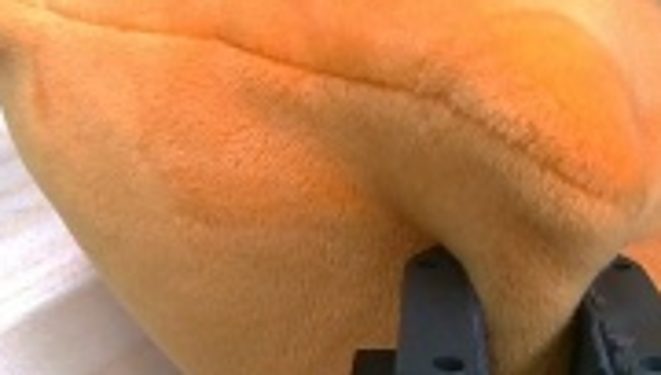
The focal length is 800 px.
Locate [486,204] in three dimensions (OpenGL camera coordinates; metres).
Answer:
(0.017, -0.002, -0.086)

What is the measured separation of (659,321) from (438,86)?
3.4 cm

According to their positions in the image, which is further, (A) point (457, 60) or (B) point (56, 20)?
(B) point (56, 20)

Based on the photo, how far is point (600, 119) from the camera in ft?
0.262

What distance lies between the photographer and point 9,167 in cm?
18.7

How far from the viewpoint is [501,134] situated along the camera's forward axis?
0.082 m

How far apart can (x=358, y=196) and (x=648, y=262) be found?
0.131 feet

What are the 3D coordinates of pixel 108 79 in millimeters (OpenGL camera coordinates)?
(-27, 13, -106)

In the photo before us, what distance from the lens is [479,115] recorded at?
8.2cm

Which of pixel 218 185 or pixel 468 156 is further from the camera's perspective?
pixel 218 185

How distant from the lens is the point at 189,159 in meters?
0.103

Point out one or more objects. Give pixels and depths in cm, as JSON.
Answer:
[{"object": "orange plush toy", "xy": [277, 108], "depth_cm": 9.9}]

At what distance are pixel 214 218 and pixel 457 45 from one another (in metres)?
0.039

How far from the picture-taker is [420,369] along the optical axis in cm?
7.5

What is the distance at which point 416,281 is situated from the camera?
0.301 feet

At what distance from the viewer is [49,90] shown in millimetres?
109

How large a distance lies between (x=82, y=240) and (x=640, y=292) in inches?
3.01
